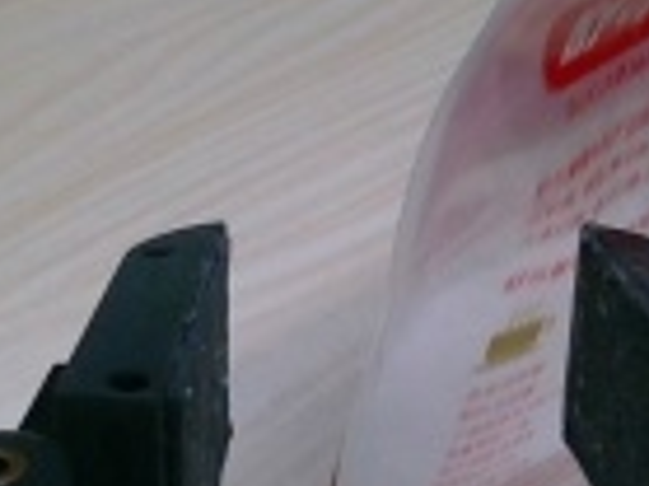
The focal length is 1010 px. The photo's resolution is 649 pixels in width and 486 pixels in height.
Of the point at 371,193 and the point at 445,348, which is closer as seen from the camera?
the point at 445,348

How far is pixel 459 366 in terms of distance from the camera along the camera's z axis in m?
0.159

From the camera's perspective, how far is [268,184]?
326 millimetres

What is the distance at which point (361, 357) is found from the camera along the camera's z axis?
0.289 metres

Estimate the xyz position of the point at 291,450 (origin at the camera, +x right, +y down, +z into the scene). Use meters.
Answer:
(-0.009, 0.056, 0.267)

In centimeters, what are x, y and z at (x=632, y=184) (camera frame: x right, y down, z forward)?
(4.7, -0.9, 15.3)

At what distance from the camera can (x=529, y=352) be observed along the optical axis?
165mm

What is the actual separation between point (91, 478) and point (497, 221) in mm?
76

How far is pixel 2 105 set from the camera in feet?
1.090

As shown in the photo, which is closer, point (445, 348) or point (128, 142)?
point (445, 348)

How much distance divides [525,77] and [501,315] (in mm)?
45

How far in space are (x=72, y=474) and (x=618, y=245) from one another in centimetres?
6.3

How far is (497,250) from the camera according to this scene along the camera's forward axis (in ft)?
0.471

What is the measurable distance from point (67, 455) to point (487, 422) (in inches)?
4.12

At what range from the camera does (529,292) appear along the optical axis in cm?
15.6

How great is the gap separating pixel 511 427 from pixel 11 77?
0.760ft

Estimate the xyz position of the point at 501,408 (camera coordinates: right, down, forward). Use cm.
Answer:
(3.0, 2.8, 17.0)

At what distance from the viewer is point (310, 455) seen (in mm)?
266

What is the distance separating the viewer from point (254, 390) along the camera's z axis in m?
0.276
